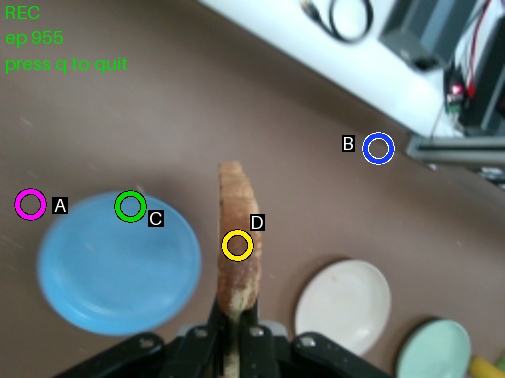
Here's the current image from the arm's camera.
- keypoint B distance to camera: 55.7 centimeters.
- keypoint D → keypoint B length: 49.5 centimeters.
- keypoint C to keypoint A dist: 12.2 centimeters.
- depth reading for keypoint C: 41.5 centimeters.
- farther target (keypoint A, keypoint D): Keypoint A.
